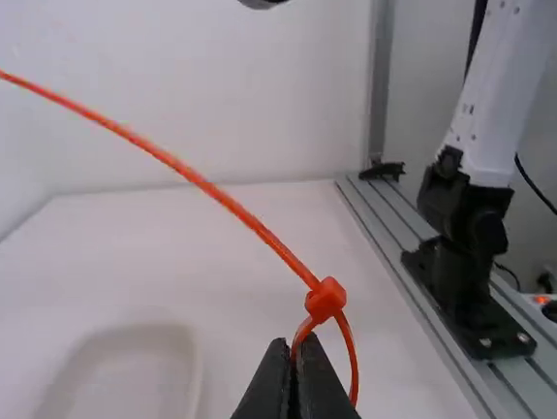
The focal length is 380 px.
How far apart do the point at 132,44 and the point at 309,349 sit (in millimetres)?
898

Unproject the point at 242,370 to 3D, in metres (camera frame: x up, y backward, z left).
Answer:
(-0.174, -0.406, 0.039)

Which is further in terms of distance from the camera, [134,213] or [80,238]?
[134,213]

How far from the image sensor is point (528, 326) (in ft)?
1.35

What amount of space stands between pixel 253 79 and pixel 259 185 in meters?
0.25

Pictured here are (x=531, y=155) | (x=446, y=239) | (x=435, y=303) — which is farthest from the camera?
(x=531, y=155)

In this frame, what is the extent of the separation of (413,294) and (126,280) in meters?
0.41

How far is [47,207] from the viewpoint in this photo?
860mm

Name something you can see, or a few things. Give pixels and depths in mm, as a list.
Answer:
- dish (120,389): 384 mm

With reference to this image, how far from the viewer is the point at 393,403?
1.179 feet

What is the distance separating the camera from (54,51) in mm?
818

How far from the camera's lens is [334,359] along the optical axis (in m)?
0.41

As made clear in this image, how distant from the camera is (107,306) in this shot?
0.52 metres

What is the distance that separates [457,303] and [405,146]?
1.852 feet

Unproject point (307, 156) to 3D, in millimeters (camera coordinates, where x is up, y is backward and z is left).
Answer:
(131, -946, -73)

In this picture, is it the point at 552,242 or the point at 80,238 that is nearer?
the point at 80,238

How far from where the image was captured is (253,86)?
0.88m

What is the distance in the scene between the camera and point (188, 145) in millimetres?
919
